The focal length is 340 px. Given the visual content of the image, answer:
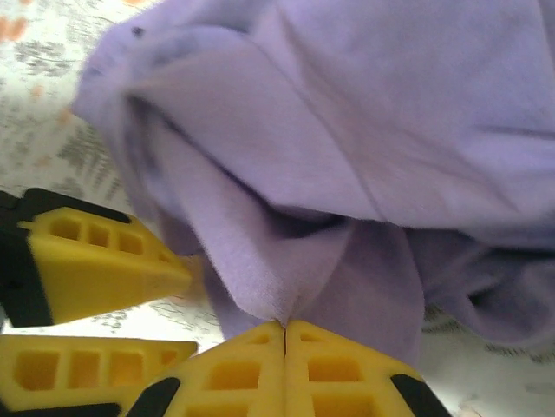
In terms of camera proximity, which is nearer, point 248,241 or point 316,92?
point 248,241

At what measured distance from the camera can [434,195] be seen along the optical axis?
12.5cm

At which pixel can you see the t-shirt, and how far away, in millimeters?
[347,156], 130 millimeters

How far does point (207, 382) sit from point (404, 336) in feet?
0.32

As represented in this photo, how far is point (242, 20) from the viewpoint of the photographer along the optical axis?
183mm

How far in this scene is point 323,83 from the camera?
13.8 cm

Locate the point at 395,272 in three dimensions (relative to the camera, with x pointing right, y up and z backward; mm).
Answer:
(48, -26, -140)

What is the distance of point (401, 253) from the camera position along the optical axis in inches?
5.57

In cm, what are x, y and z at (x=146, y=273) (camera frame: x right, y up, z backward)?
(-5.5, -2.6, -13.7)

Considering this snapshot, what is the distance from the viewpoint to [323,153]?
129 millimetres

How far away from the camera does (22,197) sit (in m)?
0.12

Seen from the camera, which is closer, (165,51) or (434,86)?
(434,86)

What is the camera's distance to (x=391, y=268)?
0.461 ft

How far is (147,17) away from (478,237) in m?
0.24

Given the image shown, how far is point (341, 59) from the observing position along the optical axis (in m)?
0.14

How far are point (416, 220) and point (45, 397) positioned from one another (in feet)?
0.41

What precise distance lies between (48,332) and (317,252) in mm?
218

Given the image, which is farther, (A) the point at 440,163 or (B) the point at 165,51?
(B) the point at 165,51
